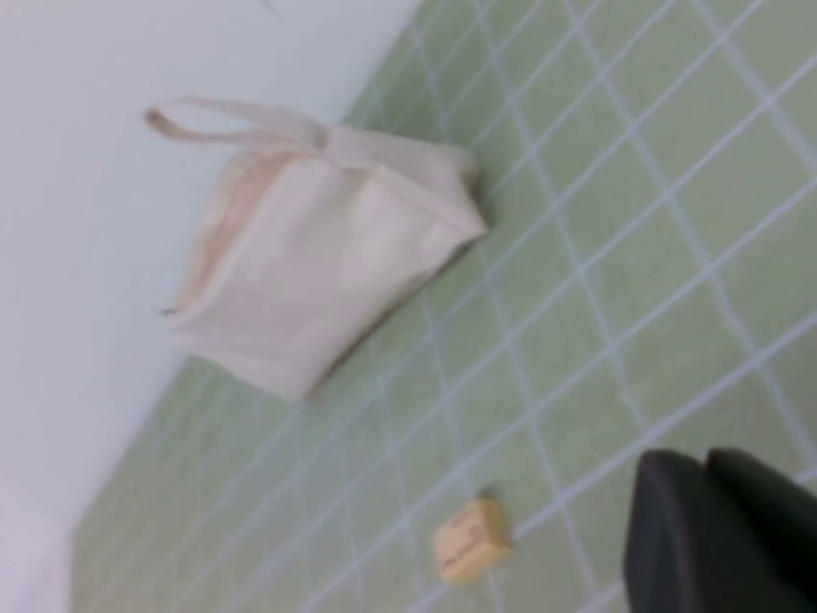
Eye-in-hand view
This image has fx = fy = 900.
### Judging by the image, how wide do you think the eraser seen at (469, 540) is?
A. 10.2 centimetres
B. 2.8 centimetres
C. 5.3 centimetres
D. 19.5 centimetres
B

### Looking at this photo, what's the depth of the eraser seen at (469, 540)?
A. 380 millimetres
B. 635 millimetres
A

